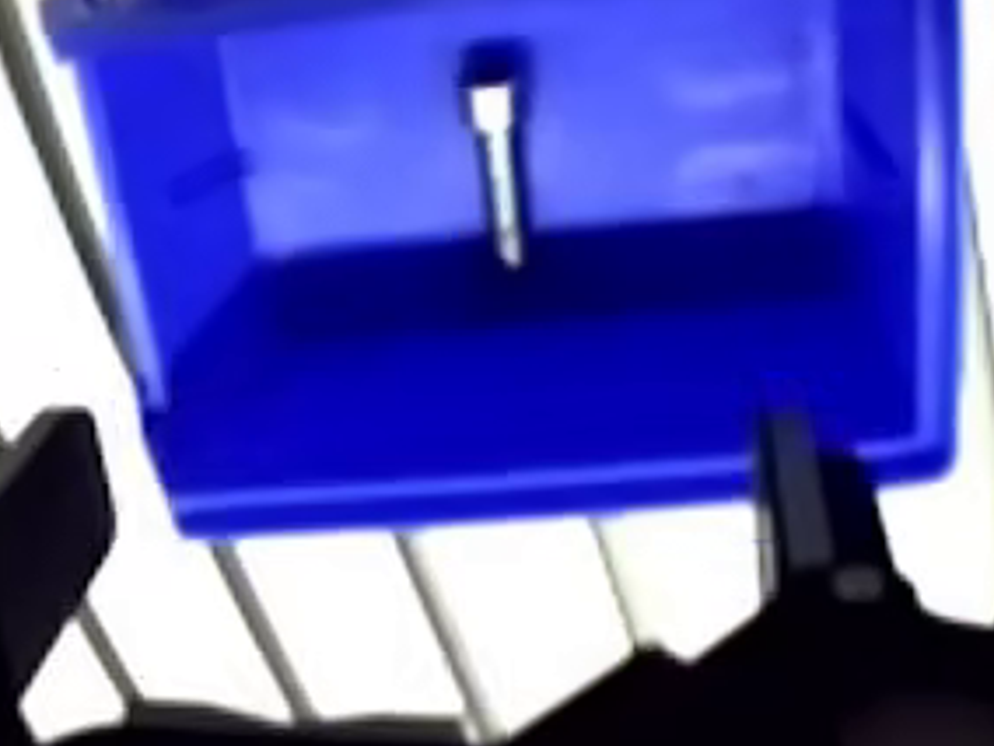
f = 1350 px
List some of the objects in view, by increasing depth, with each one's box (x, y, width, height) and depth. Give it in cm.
1. silver metal bolt: [830, 564, 56, 42]; 12.1 cm
2. silver metal bolt: [466, 81, 59, 189]; 27.6 cm

